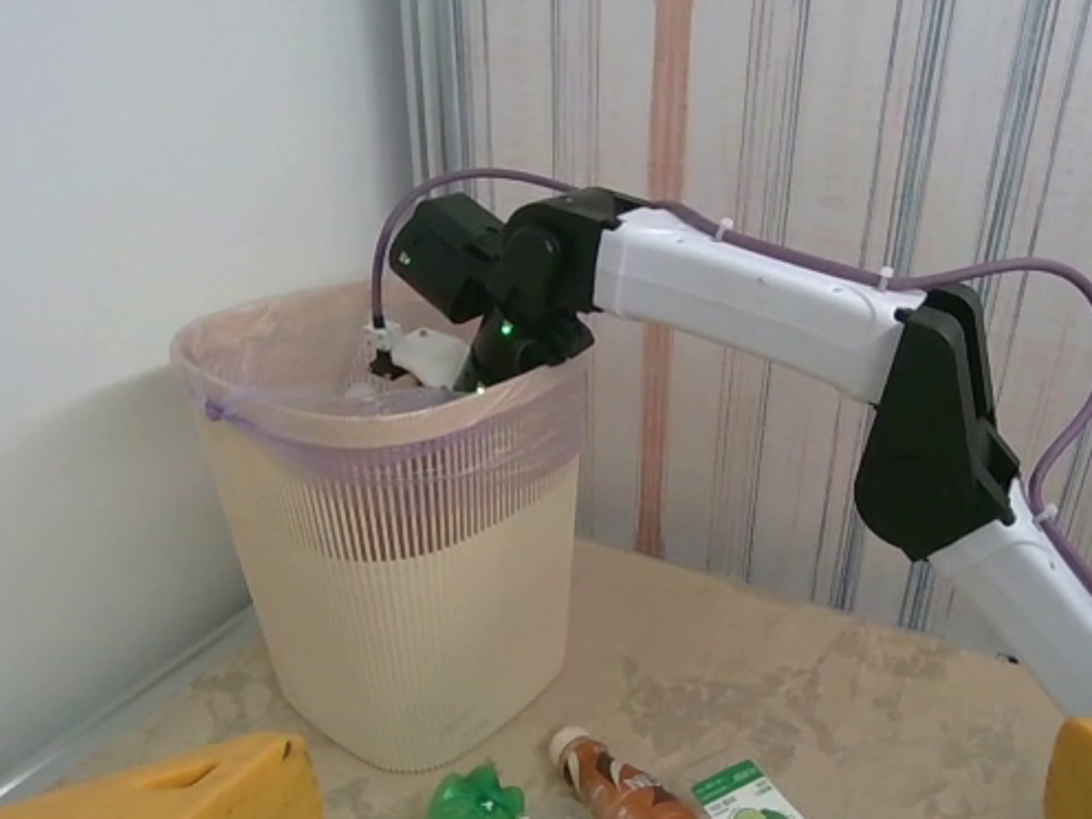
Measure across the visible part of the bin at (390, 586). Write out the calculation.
Physical size ~ 37.6 cm
Edge pixels: (353, 282), (499, 727)
Size in the image = sqrt((499 - 353)**2 + (727 - 282)**2) = 468 px
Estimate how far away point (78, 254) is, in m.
0.640
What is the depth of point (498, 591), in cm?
60.3
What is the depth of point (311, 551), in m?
0.542
